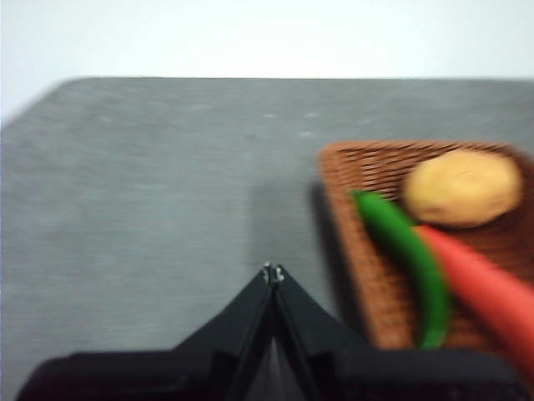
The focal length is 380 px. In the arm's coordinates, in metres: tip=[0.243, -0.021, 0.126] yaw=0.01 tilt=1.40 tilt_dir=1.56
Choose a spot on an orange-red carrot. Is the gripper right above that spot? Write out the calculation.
Orange-red carrot: pixel (485, 284)
Spot straight below the gripper: below the image
Error right in the image ≈ 0.140 m
Error up in the image ≈ 0.092 m
Image right, in the arm's axes = (cos(yaw), sin(yaw)) = (cos(0.01), sin(0.01)) = (1.000, 0.010)
Image up, in the arm's axes = (-sin(yaw), cos(yaw)) = (-0.010, 1.000)
Move = error right * image right + error up * image up = 0.140 * (1.000, 0.010) + 0.092 * (-0.010, 1.000) = (0.139, 0.093) m
Target = tip + move = (0.243, -0.021) + (0.139, 0.093) = (0.382, 0.072) m
Distance to move = sqrt(0.139^2 + 0.093^2) = 0.167 m
Lined up (within 0.02 m)? 0.167 >= 0.02, so no
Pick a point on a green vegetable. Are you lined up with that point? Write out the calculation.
Green vegetable: pixel (408, 259)
Spot straight below the gripper: below the image
Error right in the image ≈ 0.099 m
Error up in the image ≈ 0.117 m
Image right, in the arm's axes = (cos(yaw), sin(yaw)) = (cos(0.01), sin(0.01)) = (1.000, 0.010)
Image up, in the arm's axes = (-sin(yaw), cos(yaw)) = (-0.010, 1.000)
Move = error right * image right + error up * image up = 0.099 * (1.000, 0.010) + 0.117 * (-0.010, 1.000) = (0.098, 0.118) m
Target = tip + move = (0.243, -0.021) + (0.098, 0.118) = (0.341, 0.097) m
Distance to move = sqrt(0.098^2 + 0.118^2) = 0.153 m
Lined up (within 0.02 m)? 0.153 >= 0.02, so no
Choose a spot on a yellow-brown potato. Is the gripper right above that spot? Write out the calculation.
Yellow-brown potato: pixel (463, 188)
Spot straight below the gripper: below the image
Error right in the image ≈ 0.150 m
Error up in the image ≈ 0.169 m
Image right, in the arm's axes = (cos(yaw), sin(yaw)) = (cos(0.01), sin(0.01)) = (1.000, 0.010)
Image up, in the arm's axes = (-sin(yaw), cos(yaw)) = (-0.010, 1.000)
Move = error right * image right + error up * image up = 0.150 * (1.000, 0.010) + 0.169 * (-0.010, 1.000) = (0.148, 0.171) m
Target = tip + move = (0.243, -0.021) + (0.148, 0.171) = (0.391, 0.150) m
Distance to move = sqrt(0.148^2 + 0.171^2) = 0.226 m
Lined up (within 0.02 m)? 0.226 >= 0.02, so no
